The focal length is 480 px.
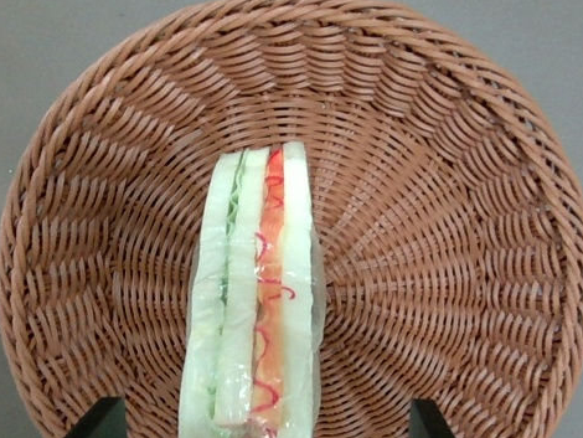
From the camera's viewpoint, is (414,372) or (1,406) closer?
(414,372)

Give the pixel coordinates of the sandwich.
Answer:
(251,320)

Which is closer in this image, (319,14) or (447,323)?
(319,14)

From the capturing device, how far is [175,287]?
275 millimetres

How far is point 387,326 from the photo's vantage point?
0.881 feet

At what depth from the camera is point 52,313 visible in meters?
0.25

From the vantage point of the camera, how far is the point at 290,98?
0.26 metres

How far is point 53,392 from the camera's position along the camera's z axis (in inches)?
9.75

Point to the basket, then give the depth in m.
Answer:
(465, 259), 0.268 m

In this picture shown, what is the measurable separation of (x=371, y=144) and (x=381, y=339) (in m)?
0.11

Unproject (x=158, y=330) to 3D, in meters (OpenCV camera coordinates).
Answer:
(-0.078, 0.065, 0.279)

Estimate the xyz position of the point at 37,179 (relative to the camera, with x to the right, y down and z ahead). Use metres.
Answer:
(-0.118, -0.018, 0.229)

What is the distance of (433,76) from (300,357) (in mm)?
144

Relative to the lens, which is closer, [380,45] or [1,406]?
[380,45]

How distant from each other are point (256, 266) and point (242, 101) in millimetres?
105

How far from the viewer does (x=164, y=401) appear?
0.28 m

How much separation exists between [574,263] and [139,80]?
22.1 cm

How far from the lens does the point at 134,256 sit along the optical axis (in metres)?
0.27

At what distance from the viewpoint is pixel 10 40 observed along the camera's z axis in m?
0.28
